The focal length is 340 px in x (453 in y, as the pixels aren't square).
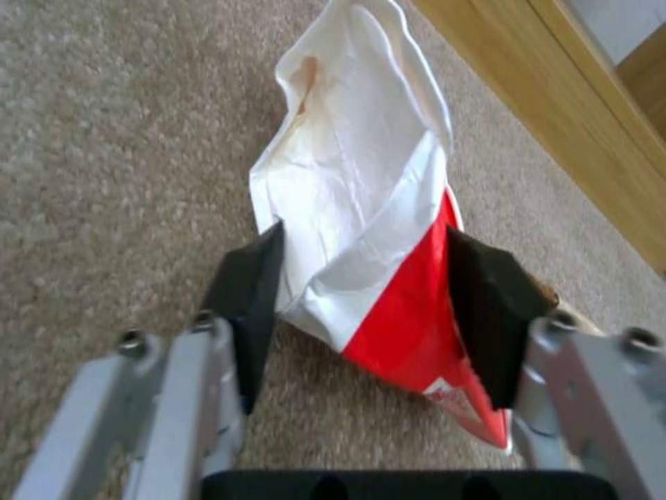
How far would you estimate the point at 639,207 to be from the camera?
1.725ft

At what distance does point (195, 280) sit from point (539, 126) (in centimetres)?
49.6

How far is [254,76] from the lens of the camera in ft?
0.654

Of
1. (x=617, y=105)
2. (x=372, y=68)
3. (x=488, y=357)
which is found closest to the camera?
(x=488, y=357)

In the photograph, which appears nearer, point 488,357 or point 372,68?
point 488,357

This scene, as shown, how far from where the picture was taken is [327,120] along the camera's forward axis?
0.143 m

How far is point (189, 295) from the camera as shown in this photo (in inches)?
5.25

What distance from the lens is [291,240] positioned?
0.461ft

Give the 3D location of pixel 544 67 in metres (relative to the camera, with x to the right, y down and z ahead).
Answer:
(0.261, -0.172, 0.425)

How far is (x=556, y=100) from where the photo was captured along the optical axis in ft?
1.473

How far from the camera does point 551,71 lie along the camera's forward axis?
1.400 feet

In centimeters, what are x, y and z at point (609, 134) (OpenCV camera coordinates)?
(37.6, -12.0, 46.6)

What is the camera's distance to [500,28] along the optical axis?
40.1cm

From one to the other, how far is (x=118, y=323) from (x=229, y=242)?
0.050m

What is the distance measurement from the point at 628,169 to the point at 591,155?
0.059 metres

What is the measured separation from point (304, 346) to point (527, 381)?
88 millimetres

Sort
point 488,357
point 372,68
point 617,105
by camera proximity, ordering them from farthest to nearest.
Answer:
1. point 617,105
2. point 372,68
3. point 488,357

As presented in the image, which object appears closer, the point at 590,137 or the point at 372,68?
the point at 372,68

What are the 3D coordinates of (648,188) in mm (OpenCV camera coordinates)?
(463, -69, 505)

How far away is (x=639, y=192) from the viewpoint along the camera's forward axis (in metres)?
0.509
